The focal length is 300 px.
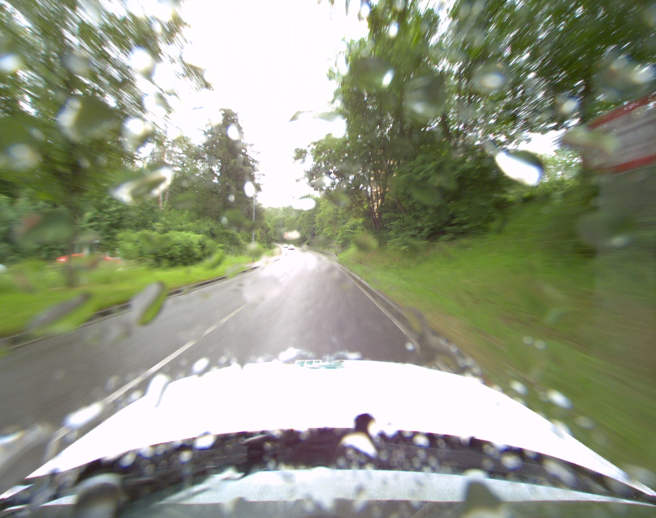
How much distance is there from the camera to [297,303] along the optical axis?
8.23 metres

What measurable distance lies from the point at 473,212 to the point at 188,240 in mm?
19069

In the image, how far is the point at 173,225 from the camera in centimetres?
3304

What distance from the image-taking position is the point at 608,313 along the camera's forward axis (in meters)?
5.72

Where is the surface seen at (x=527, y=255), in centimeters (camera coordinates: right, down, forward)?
(656, -12, 1010)

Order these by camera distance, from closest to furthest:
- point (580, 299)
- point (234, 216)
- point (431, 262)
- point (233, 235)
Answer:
point (580, 299) < point (431, 262) < point (233, 235) < point (234, 216)

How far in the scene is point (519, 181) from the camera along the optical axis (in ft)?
179

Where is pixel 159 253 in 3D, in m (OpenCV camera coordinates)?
(-10.98, -0.35, 18.80)

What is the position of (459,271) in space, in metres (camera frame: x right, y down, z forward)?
(4.91, 0.44, 11.37)

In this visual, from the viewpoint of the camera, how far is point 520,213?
14.0 meters

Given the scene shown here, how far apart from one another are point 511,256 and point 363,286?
525cm

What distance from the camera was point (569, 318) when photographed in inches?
234

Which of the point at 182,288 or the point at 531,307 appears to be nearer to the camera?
the point at 531,307

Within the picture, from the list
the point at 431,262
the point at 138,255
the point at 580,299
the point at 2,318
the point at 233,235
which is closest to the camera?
the point at 2,318

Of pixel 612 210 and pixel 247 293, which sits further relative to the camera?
pixel 247 293

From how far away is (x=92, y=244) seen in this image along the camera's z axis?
886 inches

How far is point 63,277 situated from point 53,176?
3198mm

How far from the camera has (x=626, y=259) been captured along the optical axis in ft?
23.2

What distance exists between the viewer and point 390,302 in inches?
332

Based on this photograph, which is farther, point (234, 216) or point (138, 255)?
point (234, 216)

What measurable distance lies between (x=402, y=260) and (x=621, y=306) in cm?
1428

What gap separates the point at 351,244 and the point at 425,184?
25685mm

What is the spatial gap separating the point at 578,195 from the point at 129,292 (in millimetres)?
13195
